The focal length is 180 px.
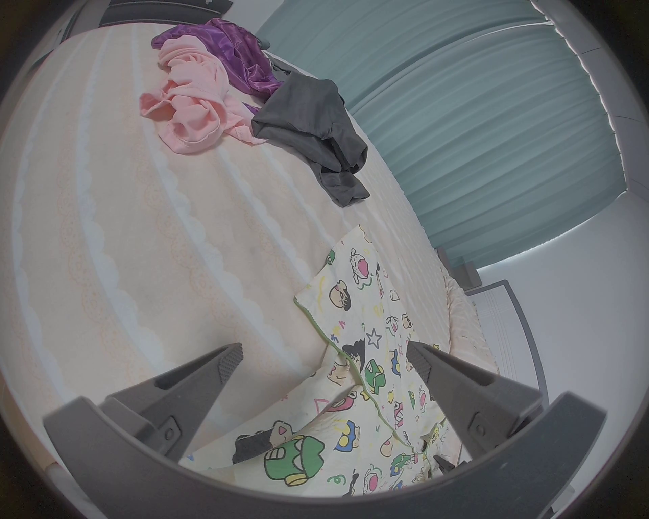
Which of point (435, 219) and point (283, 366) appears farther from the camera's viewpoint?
point (435, 219)

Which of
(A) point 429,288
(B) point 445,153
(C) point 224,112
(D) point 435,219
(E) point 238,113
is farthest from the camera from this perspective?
(D) point 435,219

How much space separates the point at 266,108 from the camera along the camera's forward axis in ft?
0.69

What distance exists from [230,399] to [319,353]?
0.317 feet

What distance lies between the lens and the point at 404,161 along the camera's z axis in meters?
1.19

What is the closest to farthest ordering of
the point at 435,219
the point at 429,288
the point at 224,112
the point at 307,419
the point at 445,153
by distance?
the point at 307,419 < the point at 224,112 < the point at 429,288 < the point at 445,153 < the point at 435,219

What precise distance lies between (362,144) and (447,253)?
1.55 meters

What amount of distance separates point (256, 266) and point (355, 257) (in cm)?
15.8

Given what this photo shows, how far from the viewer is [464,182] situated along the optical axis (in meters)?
1.05

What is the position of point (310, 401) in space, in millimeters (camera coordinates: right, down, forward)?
(-11, 128, 130)

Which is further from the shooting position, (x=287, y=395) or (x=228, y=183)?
(x=228, y=183)

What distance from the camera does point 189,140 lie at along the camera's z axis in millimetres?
128

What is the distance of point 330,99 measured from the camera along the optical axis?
1.011ft

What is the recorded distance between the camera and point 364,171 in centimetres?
53.8

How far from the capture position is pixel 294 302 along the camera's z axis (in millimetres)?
174

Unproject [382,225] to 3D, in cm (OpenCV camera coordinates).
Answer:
(15.2, -8.8, 43.4)

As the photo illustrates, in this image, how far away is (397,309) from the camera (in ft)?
1.07

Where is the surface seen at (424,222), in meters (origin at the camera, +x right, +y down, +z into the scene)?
(0.878, -0.321, 1.366)

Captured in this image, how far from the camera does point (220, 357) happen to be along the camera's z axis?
0.240ft

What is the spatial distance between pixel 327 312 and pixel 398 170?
1445 mm

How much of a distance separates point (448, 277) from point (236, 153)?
1188 millimetres

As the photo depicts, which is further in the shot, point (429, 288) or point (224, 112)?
point (429, 288)
